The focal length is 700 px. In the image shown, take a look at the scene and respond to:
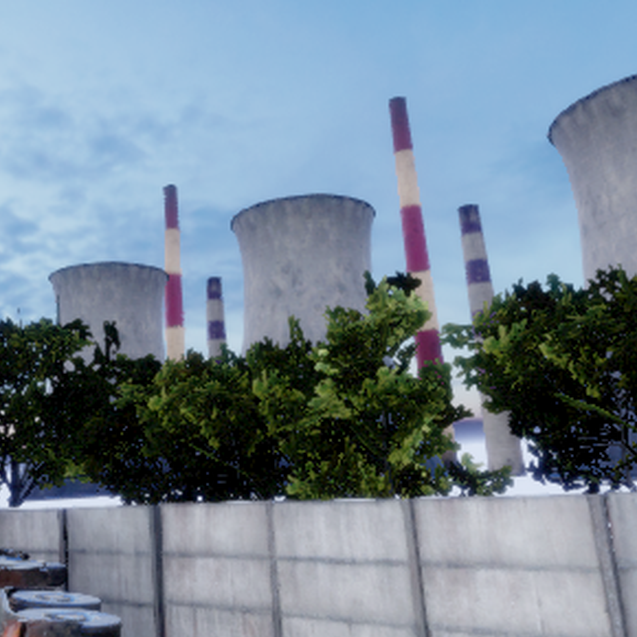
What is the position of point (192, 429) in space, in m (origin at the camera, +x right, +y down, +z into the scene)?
(-2.82, 2.41, 15.36)

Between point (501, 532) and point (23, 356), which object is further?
point (23, 356)

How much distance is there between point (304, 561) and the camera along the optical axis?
12298 mm

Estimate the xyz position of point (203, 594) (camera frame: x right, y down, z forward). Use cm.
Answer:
(-224, 518, 1352)

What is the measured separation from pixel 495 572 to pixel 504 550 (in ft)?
1.13

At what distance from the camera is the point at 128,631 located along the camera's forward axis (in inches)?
568

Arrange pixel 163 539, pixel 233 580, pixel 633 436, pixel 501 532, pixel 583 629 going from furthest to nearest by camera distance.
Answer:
pixel 633 436 > pixel 163 539 > pixel 233 580 > pixel 501 532 > pixel 583 629

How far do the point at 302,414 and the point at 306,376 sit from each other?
3.93 ft

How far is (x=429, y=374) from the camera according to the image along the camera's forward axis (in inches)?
571

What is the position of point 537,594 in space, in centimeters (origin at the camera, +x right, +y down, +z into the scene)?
(295, 377, 1022)

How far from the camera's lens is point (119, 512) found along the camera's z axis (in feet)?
48.6

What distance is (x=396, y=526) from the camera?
11.4m

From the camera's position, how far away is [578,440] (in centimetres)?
1603

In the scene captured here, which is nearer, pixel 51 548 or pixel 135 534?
pixel 135 534

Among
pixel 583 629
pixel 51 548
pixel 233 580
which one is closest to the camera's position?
pixel 583 629

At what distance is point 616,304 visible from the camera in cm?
1503

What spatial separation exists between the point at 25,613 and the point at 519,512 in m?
6.73

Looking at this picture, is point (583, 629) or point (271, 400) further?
point (271, 400)

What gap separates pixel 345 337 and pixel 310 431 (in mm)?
2553

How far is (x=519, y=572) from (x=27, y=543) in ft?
37.7

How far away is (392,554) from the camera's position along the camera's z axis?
11412 mm

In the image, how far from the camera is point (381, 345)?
13669 mm

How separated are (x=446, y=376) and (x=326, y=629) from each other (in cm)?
516
